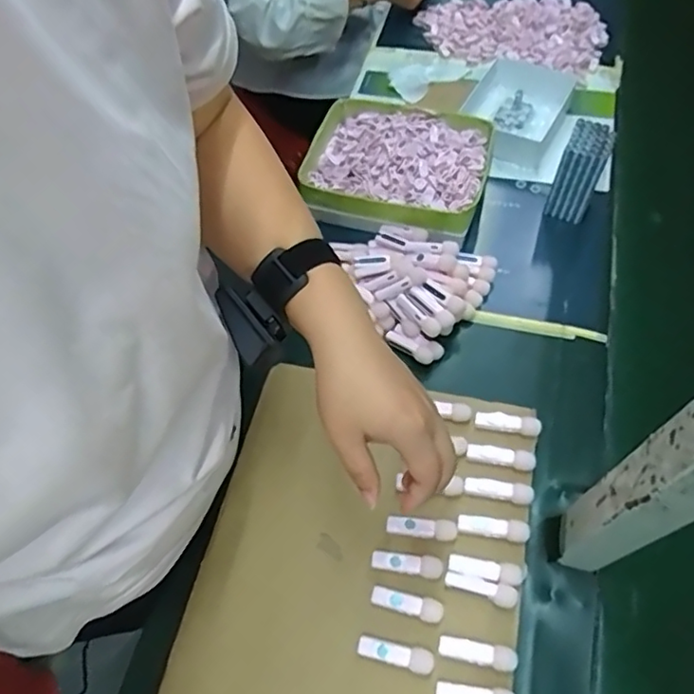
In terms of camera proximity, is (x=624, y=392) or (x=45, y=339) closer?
(x=45, y=339)

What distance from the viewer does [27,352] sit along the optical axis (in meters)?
0.235

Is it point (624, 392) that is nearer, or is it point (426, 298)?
point (426, 298)

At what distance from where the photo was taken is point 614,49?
945 mm

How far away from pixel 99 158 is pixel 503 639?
481 millimetres

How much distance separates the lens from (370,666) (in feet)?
1.666

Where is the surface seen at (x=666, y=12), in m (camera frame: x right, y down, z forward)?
(0.635, -0.664, 1.156)

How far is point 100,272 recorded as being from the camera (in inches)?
10.19

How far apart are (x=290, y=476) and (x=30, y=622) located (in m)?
0.259

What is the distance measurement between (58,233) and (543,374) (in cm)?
56.1

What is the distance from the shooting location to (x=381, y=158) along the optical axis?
0.777 metres

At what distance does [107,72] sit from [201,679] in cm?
49.3

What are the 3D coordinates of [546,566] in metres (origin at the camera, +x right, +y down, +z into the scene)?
(0.189, 0.208, 0.553)

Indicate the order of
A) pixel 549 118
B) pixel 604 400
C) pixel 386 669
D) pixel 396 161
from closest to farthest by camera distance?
pixel 386 669
pixel 604 400
pixel 396 161
pixel 549 118

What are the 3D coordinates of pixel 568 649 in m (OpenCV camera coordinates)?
(0.195, 0.267, 0.514)

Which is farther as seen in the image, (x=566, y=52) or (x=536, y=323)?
(x=566, y=52)

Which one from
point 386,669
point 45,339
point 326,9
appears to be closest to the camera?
point 45,339

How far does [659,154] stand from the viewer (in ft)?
3.317

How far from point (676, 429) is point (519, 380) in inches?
13.09

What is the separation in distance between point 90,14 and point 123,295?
11.7 cm

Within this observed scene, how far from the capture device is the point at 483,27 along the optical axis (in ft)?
3.254

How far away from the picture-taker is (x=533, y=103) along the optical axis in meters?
0.870

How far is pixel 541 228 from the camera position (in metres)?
0.783
